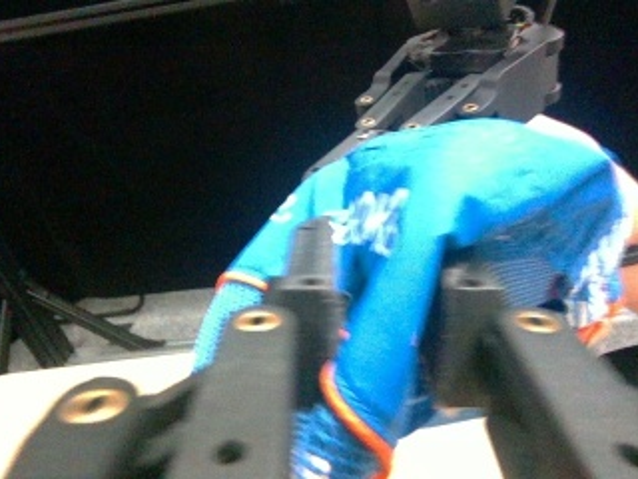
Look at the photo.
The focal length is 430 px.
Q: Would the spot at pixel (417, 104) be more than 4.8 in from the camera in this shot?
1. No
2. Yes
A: 2.
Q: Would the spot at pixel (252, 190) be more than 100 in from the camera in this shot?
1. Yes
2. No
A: 2.
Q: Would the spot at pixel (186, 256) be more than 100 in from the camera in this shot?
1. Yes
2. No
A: 2.
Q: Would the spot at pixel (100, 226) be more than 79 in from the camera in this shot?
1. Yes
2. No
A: 2.
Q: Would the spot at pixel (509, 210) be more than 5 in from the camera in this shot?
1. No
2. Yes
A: 1.
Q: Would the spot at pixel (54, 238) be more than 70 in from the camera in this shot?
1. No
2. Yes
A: 1.
